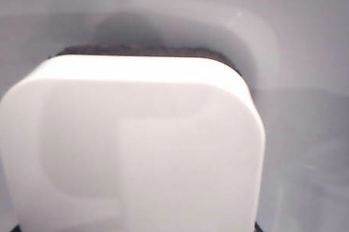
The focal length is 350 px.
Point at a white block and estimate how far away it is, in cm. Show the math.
Pixel: (131, 174)
Opposite edges: (3, 168), (262, 168)
Span in the image = 262 - 3 = 259 px
True span: about 5.7 cm
Depth = focal length * true span / span in the image = 350 * 5.7 / 259 = 7.7 cm
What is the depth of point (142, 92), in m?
0.07
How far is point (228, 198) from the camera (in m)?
0.08
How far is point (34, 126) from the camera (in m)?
0.07
